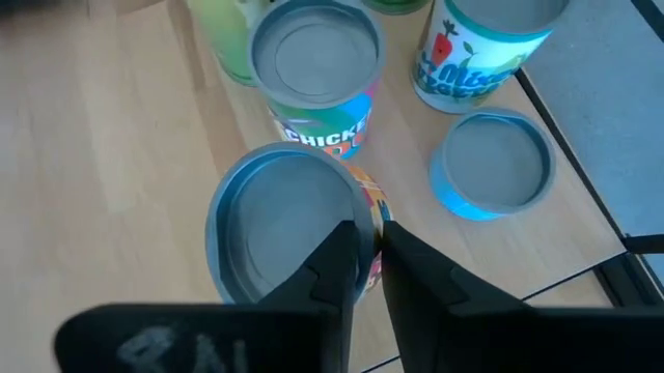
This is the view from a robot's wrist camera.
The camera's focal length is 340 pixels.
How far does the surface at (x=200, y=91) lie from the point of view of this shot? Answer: 29.4 cm
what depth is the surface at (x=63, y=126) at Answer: 29.0 cm
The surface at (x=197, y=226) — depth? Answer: 26.4 cm
